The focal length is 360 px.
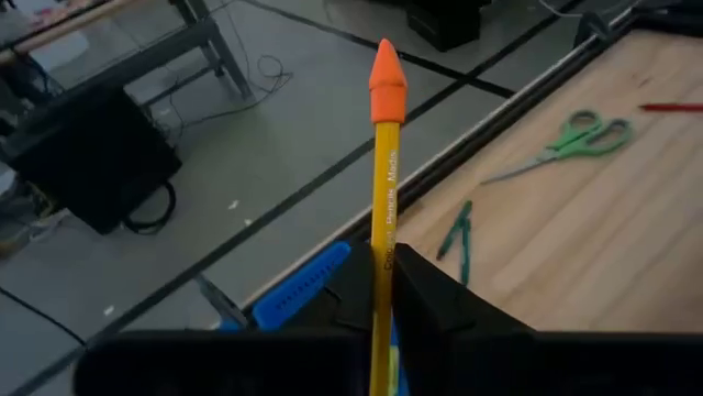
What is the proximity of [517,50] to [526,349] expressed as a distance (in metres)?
2.458

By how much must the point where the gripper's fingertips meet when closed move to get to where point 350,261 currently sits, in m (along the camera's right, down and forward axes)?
(-0.011, -0.004, -0.019)

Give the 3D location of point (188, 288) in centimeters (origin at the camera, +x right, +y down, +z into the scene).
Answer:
(-72.7, 38.4, 155.5)

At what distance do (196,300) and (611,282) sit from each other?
4.993 ft

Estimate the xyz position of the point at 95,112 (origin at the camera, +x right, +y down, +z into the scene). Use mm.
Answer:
(-1254, -428, 1705)

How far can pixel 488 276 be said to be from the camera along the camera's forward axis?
363mm

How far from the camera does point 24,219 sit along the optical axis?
88.53 inches

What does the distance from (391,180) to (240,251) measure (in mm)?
1630

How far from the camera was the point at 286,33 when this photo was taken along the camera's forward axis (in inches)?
123.31

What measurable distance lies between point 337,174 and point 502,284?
4.834ft

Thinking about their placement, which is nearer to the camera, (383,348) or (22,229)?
(383,348)

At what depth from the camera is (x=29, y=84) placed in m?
1.890

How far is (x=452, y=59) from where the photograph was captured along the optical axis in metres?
2.220

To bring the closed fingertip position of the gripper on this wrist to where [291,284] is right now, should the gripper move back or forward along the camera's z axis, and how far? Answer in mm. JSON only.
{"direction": "forward", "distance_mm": 249}

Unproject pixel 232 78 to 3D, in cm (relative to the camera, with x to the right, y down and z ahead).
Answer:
(-88.7, -89.3, 258.5)

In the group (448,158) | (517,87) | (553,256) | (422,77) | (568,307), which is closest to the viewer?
(568,307)

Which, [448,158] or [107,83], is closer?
[448,158]

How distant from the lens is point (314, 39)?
292.6cm

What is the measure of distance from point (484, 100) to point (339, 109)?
2.737ft

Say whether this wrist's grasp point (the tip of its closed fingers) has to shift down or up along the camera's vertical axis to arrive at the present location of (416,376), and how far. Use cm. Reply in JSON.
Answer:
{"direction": "down", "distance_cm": 1.9}

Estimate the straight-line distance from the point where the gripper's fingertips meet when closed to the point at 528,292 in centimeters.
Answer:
29.1

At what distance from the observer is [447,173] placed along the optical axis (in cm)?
46.5

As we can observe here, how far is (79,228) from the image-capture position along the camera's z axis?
204.6 cm

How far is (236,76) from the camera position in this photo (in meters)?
2.552

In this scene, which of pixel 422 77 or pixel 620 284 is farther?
pixel 422 77

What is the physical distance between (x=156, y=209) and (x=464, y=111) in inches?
68.34

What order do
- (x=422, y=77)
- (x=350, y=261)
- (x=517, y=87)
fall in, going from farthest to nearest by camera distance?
(x=422, y=77) > (x=517, y=87) > (x=350, y=261)
